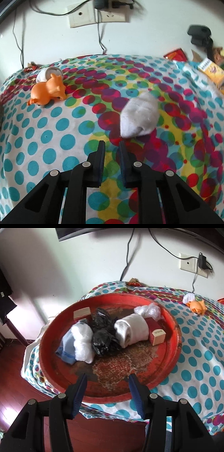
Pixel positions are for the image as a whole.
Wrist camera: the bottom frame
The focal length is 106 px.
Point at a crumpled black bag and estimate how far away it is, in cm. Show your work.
Pixel: (104, 335)
Endpoints: (93, 332), (115, 330)
Apparent size = √((115 − 93)² + (332 − 330)²) = 22 px
True size ≈ 4.4 cm
Distance = focal length × true size / apparent size = 106 × 4.4 / 22 = 21.2 cm
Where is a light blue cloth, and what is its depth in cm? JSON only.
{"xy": [65, 348], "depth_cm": 21.0}
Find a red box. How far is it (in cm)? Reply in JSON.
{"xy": [156, 333], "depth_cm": 19.4}
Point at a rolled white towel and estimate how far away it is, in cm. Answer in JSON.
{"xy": [131, 331], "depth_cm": 19.3}
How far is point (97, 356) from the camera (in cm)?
21.9
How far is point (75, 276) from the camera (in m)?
0.468
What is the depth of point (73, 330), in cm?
20.5
